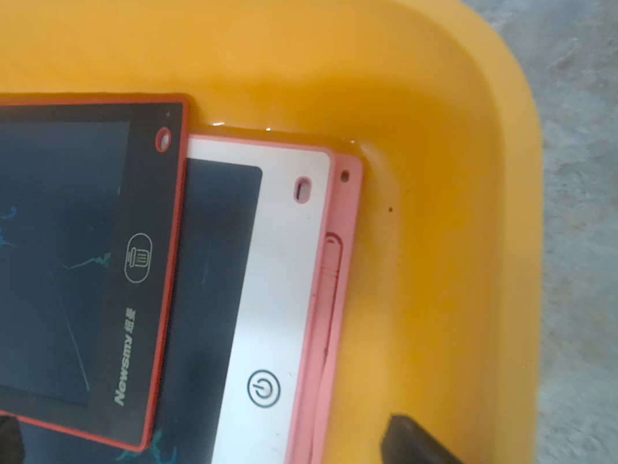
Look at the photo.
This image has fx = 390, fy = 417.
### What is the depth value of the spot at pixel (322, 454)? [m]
0.153 m

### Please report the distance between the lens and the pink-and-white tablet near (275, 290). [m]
0.152 m

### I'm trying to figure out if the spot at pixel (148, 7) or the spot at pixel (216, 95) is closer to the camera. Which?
the spot at pixel (148, 7)

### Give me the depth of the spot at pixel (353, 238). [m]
0.162 m

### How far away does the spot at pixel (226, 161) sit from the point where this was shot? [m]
0.161 m

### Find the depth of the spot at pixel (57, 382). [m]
0.142 m

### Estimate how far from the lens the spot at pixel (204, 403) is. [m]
0.144 m

